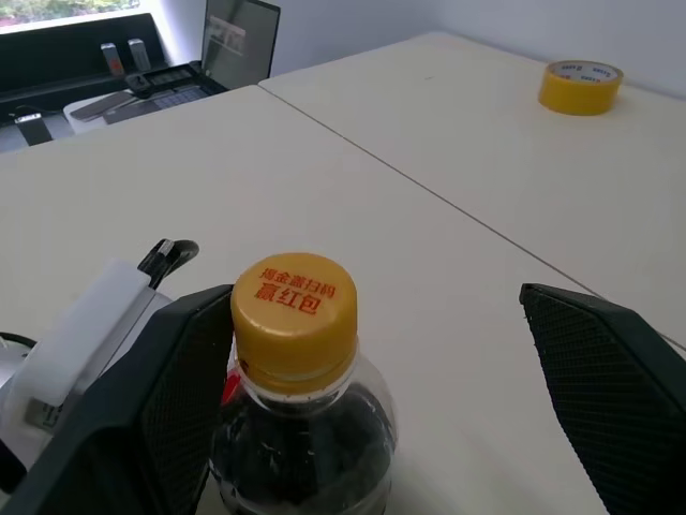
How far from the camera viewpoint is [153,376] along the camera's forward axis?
6.2 cm

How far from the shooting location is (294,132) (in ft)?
1.736

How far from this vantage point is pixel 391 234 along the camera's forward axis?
0.370 m

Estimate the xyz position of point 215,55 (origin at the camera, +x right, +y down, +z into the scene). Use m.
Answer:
(-0.285, -0.478, 0.985)

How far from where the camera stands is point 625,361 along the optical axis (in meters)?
0.067

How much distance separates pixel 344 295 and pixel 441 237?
28.9 centimetres

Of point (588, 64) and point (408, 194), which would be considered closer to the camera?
point (408, 194)

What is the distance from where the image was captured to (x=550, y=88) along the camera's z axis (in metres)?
0.544

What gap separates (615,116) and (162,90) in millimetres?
900

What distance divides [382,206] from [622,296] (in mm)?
206

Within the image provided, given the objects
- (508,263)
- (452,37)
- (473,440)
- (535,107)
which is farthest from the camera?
(452,37)

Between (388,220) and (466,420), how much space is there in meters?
0.196

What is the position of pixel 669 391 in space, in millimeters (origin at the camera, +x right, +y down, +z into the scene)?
(48, 19, 61)

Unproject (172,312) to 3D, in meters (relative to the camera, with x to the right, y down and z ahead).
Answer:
(-0.030, 0.010, 0.077)

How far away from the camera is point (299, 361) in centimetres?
8.8

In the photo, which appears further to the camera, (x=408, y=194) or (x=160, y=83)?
(x=160, y=83)

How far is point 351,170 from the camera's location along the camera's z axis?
1.491ft

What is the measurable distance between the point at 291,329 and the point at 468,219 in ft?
1.080

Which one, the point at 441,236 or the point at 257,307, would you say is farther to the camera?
the point at 441,236

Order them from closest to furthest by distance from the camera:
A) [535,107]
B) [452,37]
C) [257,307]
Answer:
[257,307] → [535,107] → [452,37]

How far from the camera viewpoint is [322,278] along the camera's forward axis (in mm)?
94

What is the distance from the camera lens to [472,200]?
0.403 metres

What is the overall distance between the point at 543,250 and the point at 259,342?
323 millimetres
